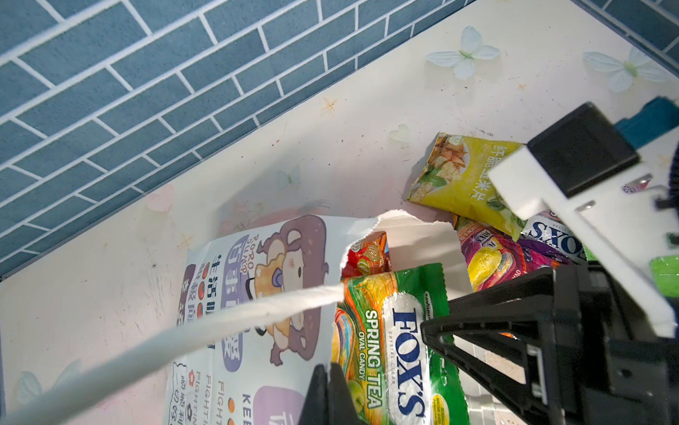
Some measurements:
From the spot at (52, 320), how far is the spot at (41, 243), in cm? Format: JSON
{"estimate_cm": 14.4}
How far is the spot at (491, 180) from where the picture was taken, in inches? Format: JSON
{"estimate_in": 5.5}
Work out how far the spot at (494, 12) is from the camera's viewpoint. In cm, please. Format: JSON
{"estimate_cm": 50.4}
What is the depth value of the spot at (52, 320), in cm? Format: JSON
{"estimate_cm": 36.4}
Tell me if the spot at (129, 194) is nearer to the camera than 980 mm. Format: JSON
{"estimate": true}
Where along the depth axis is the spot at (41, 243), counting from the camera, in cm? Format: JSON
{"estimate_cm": 41.6}
